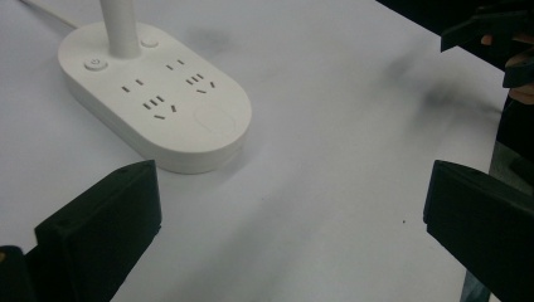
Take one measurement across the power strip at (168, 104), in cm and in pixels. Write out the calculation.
True size ≈ 17.6 cm
Opposite edges: (69, 34), (236, 152)
Size in the image = sqrt((236 - 69)^2 + (152 - 34)^2) = 204 px
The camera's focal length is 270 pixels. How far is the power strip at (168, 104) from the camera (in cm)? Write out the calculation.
Distance from the camera = focal length * true size / size in the image = 270 * 17.6 / 204 = 23.3 cm
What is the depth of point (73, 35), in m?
0.233
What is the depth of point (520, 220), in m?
0.061
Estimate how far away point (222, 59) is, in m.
0.313
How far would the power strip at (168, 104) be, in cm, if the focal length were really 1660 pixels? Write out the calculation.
Distance from the camera = focal length * true size / size in the image = 1660 * 17.6 / 204 = 143.2 cm
